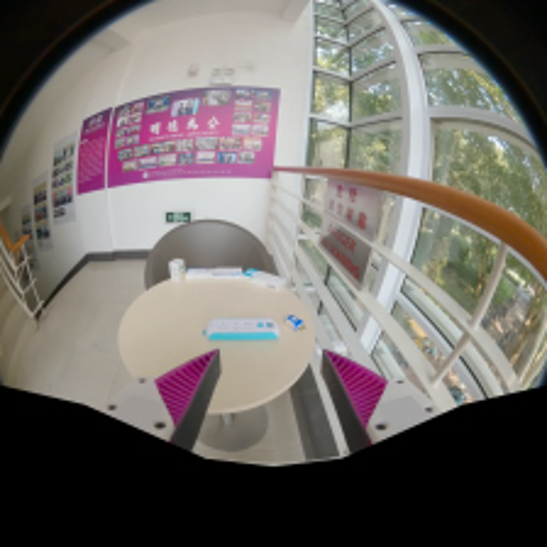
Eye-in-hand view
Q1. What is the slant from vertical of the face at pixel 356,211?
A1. 0 degrees

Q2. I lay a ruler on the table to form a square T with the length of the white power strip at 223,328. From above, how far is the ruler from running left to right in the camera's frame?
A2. 81 degrees

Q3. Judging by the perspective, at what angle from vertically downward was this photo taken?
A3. 62 degrees

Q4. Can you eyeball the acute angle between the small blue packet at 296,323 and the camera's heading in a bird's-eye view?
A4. 87 degrees

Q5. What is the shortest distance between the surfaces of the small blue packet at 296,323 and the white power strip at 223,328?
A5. 2.0in

